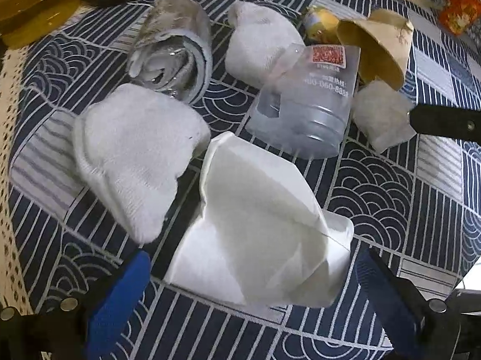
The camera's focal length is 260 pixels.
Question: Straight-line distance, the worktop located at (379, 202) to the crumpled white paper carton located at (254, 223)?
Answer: 11.4 cm

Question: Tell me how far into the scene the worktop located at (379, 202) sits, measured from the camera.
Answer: 18.0 cm

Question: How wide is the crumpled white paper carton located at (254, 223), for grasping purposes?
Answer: 7.7 cm

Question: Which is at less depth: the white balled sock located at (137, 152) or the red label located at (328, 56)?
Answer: the white balled sock

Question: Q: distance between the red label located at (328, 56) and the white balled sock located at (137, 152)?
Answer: 11.6 cm

